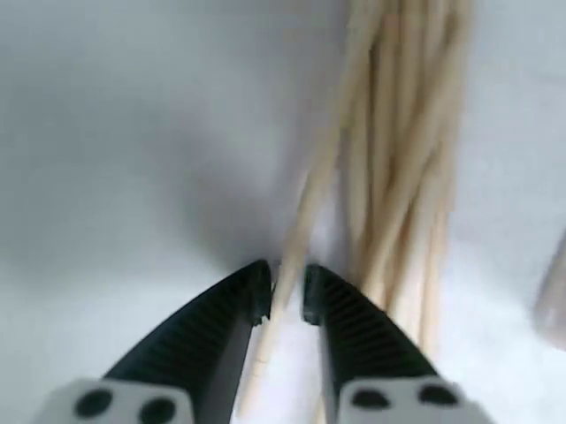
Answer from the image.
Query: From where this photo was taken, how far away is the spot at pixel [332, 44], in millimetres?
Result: Roughly 107 mm.
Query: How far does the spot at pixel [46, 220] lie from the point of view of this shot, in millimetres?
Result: Around 116 mm.
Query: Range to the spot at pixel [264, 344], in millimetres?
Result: I'd estimate 134 mm.
